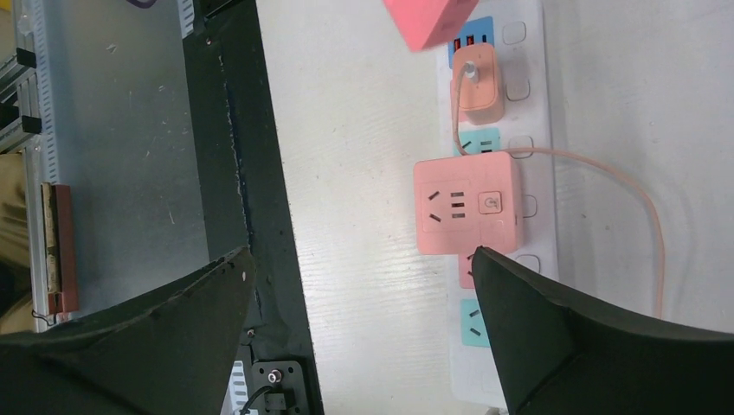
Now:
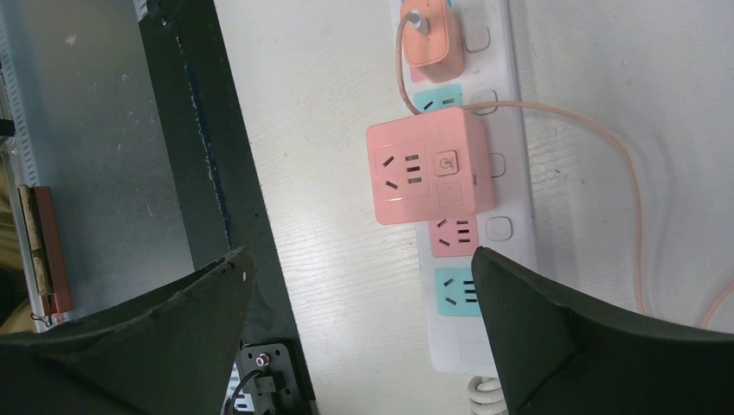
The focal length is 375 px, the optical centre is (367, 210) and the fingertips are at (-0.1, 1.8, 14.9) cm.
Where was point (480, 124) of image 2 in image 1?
[517, 167]
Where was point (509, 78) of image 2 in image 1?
[545, 127]
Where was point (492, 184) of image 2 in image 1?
[524, 224]
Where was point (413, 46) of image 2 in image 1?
[464, 92]
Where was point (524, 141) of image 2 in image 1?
[554, 185]
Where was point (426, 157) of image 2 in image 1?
[471, 195]
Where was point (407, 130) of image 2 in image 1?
[454, 168]
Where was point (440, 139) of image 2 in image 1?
[486, 180]
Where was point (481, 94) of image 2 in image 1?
[518, 139]
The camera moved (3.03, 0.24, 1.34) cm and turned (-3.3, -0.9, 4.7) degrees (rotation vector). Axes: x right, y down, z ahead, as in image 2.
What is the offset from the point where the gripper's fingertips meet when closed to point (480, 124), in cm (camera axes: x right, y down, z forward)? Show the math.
Same point in image 1: (517, 167)
Lens distortion: small
Corrected for the turn = (517, 167) rotated by (3.3, 0.9, -4.7) degrees = (520, 132)
Shift in x = 520 − 480 = 40 px
Pixels from centre = 520 − 367 = 153 px
Depth = (focal length × move right − pixels from centre × move ahead) / shift = (375 × 3.03 − 153 × 1.34) / 40 = (1136.25 − 205.02) / 40 = 931.23 / 40 = 23.3 cm
Right of the camera = (x − centre x) × depth / focal length = (480 − 367) × 23.3 / 375 = 7.0 cm
Down from the camera = (y − centre y) × depth / focal length = (124 − 210) × 23.3 / 375 = -5.3 cm
Offset = (right, down, depth) − fingertips = (7.0, -5.3, 23.3) − (-0.1, 1.8, 14.9) = (7.1, -7.1, 8.4) cm
Between the fingers? no
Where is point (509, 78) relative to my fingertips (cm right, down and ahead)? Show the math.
Same point in image 1: (545, 127)
Lens distortion: small
Corrected for the turn = (545, 127) rotated by (3.3, 0.9, -4.7) degrees = (547, 88)
Shift in x = 547 − 509 = 38 px
Pixels from centre = 547 − 367 = 180 px
Depth = (focal length × move right − pixels from centre × move ahead) / shift = (375 × 3.03 − 180 × 1.34) / 38 = (1136.25 − 241.2) / 38 = 895.05 / 38 = 23.6 cm
Right of the camera ≈ 9.0 cm
Down from the camera ≈ -8.5 cm
Offset = (right, down, depth) − fingertips = (9.0, -8.5, 23.6) − (-0.1, 1.8, 14.9) = (9.1, -10.3, 8.7) cm
Between the fingers? no
